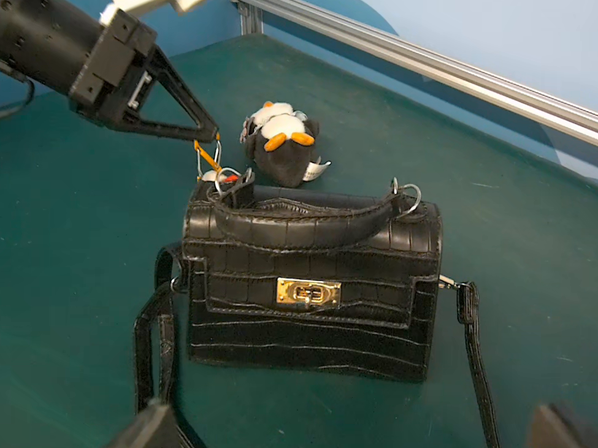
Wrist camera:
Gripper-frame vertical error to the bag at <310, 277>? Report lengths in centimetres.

Down 8.1 cm.

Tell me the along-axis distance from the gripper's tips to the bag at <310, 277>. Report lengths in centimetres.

17.3 cm.

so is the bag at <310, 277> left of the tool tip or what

Yes.

